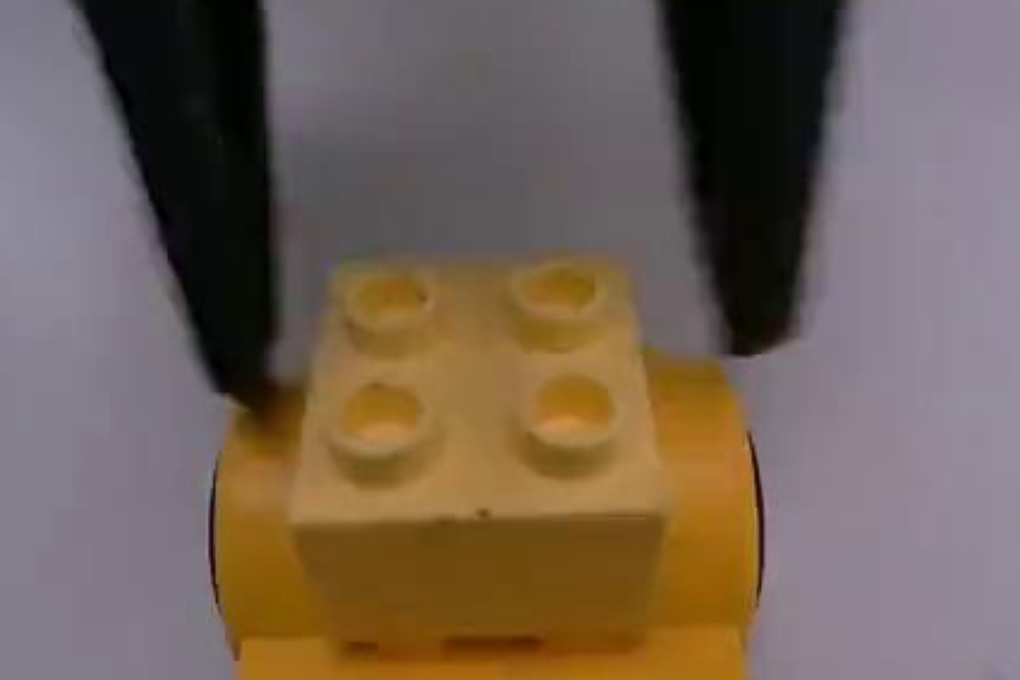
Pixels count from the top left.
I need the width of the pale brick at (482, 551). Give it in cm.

That'd be about 3.2cm.

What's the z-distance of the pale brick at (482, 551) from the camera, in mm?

Its depth is about 81mm.

